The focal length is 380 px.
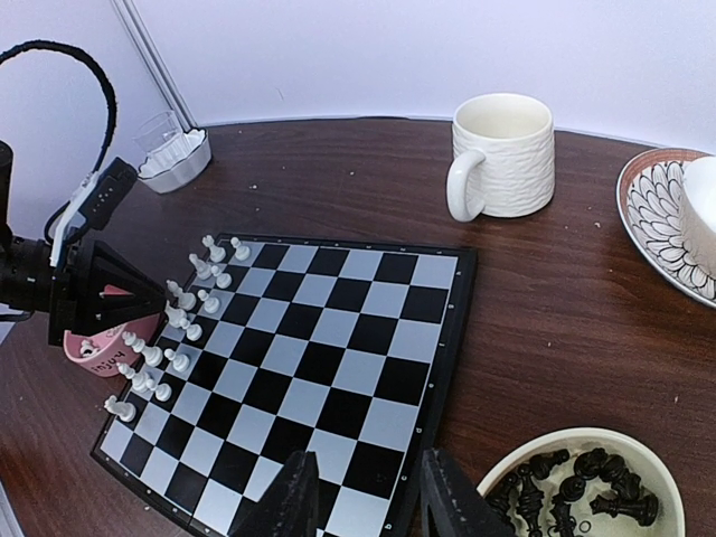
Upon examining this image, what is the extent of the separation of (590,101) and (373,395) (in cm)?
42.8

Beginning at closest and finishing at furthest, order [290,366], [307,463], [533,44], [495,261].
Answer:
[307,463] < [290,366] < [495,261] < [533,44]

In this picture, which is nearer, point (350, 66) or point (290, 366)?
point (290, 366)

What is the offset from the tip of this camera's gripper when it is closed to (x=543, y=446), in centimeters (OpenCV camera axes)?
(9.7, 4.5, 8.5)

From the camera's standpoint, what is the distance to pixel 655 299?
0.792ft

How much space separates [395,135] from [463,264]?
0.26 metres

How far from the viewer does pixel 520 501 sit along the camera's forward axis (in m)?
0.17

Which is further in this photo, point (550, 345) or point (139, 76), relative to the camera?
point (139, 76)

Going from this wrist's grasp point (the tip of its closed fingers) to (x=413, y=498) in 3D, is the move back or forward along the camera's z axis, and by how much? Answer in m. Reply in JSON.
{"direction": "forward", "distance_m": 0.100}

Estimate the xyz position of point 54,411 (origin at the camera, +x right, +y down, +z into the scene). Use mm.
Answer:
(-365, 172, 321)

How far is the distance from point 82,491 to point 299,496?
35.2cm

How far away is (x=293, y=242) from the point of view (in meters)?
0.37

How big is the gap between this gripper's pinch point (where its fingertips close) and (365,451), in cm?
14.1

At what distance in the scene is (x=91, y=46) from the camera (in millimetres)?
535

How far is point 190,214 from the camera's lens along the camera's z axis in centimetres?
49.5

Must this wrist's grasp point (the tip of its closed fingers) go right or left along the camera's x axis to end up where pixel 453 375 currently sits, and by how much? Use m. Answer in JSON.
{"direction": "right", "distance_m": 0.060}

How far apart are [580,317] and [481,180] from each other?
0.14 meters

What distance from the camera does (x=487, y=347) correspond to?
262 millimetres

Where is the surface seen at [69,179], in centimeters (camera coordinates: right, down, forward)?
(-57.6, -16.9, 57.7)

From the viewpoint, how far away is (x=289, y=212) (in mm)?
430

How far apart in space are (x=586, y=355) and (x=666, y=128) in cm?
34.5

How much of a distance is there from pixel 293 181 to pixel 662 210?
16.68 inches

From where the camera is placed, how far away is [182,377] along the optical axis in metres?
0.29

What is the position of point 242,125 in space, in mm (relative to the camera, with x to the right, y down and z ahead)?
(-229, -263, 658)

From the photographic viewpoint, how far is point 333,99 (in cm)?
57.9

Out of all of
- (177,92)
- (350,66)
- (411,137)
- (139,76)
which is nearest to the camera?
(411,137)
